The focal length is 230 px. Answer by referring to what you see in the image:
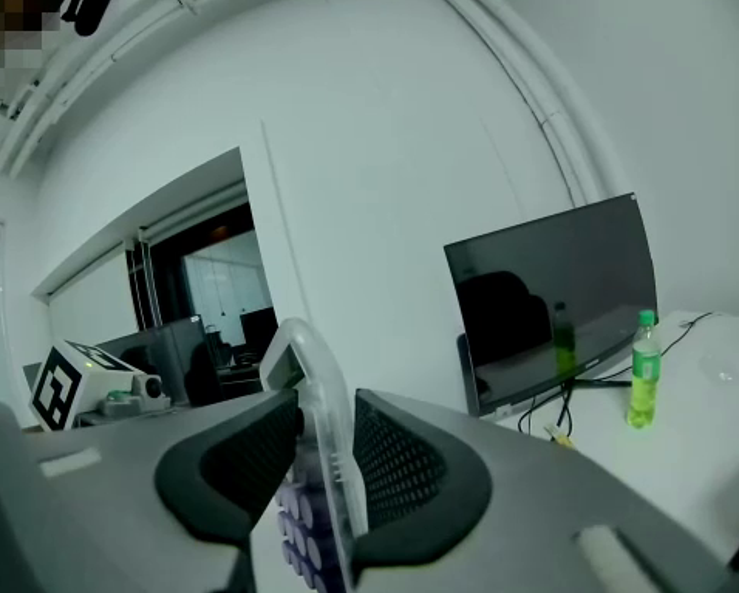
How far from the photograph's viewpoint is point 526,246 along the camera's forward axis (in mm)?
455

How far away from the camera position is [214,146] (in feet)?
2.16

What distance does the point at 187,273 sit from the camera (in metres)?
0.94

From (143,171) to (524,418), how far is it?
163.4 centimetres

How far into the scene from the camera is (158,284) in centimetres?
88.9

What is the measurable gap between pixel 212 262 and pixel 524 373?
1209 mm

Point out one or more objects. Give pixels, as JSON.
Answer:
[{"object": "calculator", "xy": [319, 429]}]

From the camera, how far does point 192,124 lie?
65.3 cm

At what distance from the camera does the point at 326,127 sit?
667 millimetres

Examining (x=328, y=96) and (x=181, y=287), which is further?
(x=181, y=287)

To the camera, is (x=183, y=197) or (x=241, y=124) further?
(x=183, y=197)

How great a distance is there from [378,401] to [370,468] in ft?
0.10

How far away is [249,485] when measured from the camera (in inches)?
2.55

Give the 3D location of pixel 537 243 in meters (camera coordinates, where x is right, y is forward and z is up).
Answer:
(0.364, 0.454, 0.107)

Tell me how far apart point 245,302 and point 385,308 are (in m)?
0.64

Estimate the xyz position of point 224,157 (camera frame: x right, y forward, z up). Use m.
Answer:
(-0.517, 0.671, 0.515)

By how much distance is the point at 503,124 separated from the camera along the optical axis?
0.68 m
